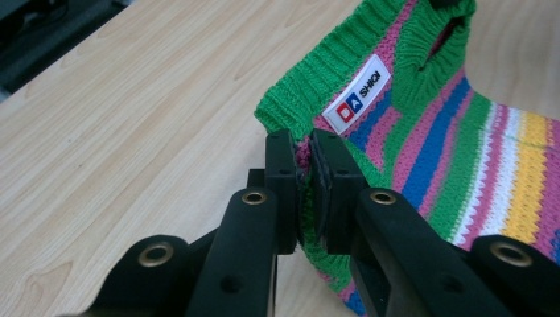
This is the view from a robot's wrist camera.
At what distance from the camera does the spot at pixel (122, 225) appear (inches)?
7.4
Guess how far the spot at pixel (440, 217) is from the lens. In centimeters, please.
16.3
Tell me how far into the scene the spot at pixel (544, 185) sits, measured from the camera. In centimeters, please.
16.6
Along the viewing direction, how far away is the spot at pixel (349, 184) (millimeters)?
76
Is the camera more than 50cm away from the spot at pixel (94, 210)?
Nope
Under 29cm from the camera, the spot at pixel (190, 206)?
Yep
